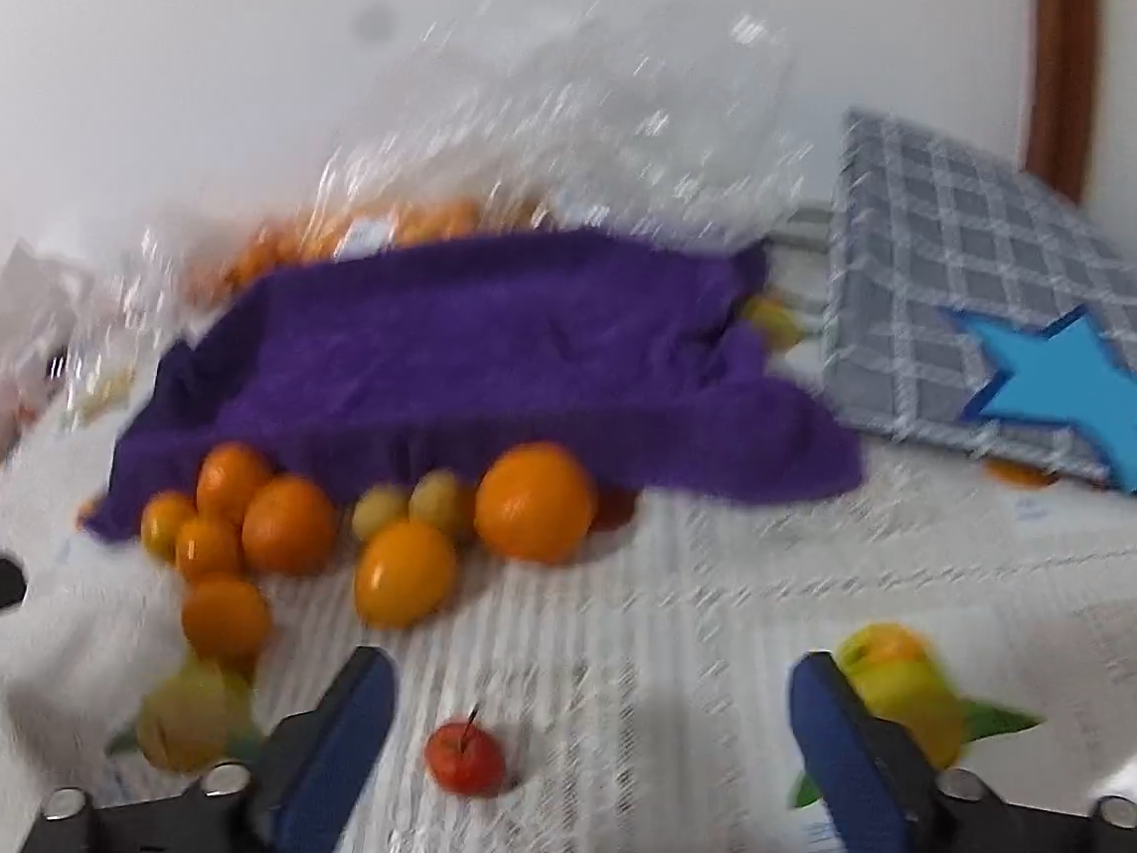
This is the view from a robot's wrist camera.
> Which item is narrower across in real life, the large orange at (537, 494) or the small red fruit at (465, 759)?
The small red fruit.
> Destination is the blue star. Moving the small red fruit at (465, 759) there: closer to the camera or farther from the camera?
Farther.
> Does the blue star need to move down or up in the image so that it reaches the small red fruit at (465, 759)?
Down.
